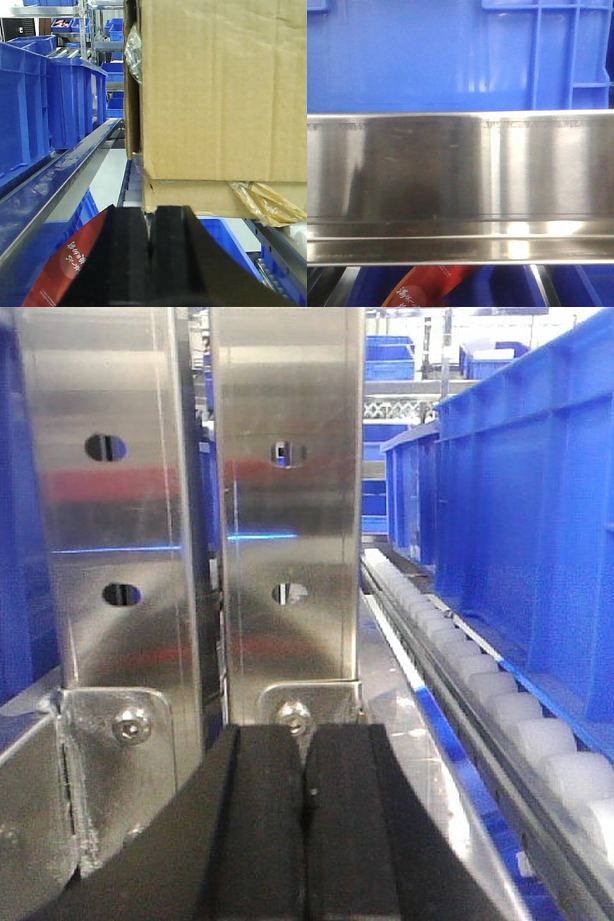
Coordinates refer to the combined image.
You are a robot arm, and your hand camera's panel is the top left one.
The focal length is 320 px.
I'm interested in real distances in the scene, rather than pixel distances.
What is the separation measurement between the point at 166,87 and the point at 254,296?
21.3 cm

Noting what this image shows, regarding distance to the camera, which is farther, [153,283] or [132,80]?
[132,80]

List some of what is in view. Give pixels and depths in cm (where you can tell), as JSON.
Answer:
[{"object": "red packet", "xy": [75, 262]}, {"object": "cardboard box", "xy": [244, 89], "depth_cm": 25.6}]

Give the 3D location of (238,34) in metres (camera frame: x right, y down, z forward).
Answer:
(0.068, -0.094, 0.247)

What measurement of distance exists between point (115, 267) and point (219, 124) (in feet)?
0.67

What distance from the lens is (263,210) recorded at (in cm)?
28.1

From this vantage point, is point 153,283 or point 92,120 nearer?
point 153,283

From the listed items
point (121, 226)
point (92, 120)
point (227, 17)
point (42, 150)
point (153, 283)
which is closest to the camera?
point (153, 283)

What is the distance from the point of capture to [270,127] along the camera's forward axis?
0.858ft

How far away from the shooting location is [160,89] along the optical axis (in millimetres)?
260

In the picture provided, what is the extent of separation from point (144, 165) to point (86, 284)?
202mm

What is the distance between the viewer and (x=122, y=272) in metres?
0.07

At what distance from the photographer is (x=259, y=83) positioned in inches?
9.99

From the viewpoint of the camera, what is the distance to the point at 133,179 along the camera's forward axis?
16.27 inches

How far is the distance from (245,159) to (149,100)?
96 millimetres

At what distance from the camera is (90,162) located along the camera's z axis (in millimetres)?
454

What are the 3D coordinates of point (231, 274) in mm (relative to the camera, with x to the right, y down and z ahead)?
(18, 28, 73)

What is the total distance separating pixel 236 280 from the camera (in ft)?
0.23
